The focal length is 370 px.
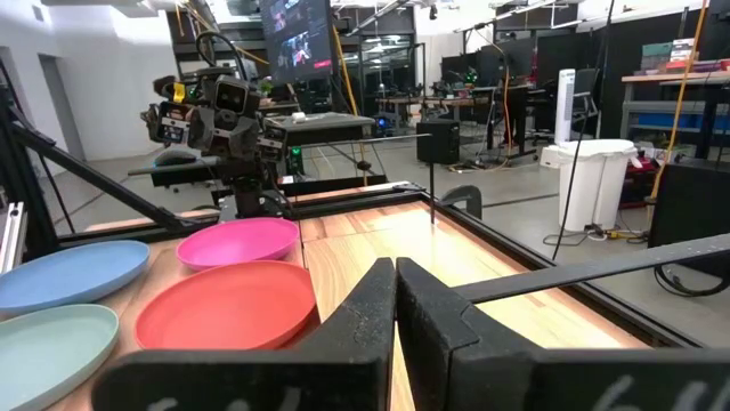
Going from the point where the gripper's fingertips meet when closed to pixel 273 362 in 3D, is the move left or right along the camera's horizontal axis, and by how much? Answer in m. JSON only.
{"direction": "left", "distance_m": 0.019}

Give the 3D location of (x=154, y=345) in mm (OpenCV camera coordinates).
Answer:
(-217, 143, 383)

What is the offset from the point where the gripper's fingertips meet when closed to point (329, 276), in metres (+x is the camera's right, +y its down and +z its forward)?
(-0.049, 0.061, 0.318)

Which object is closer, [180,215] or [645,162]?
[180,215]

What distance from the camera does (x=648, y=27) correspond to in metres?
3.439

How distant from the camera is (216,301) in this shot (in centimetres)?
47.2

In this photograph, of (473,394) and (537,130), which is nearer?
(473,394)

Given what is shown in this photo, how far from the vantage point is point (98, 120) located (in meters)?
4.876

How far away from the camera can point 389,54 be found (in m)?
5.010

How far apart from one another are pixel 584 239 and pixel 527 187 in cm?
107.3

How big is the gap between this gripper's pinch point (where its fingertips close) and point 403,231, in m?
0.550

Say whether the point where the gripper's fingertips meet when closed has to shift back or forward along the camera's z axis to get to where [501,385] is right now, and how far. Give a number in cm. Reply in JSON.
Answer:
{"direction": "back", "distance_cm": 6.5}

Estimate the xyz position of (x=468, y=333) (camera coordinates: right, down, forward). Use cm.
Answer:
(1.8, 2.1, 6.3)

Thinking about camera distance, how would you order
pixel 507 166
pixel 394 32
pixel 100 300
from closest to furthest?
1. pixel 100 300
2. pixel 507 166
3. pixel 394 32

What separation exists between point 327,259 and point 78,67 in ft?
19.030

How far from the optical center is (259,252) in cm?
61.1

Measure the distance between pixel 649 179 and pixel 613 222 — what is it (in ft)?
1.864

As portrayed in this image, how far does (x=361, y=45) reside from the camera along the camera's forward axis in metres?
4.786

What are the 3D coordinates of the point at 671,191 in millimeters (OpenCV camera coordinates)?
(1668, -92, 1970)

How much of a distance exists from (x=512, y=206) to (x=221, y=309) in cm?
305.0

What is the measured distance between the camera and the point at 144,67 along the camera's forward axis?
15.936 ft

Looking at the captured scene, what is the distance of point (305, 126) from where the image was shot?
1.244 m

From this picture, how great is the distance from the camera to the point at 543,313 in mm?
387

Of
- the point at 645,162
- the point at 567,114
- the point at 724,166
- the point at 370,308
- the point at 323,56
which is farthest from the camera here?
the point at 567,114

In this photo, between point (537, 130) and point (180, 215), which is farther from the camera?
point (537, 130)

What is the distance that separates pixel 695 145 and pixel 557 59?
1888mm

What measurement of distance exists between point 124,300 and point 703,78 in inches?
141.35
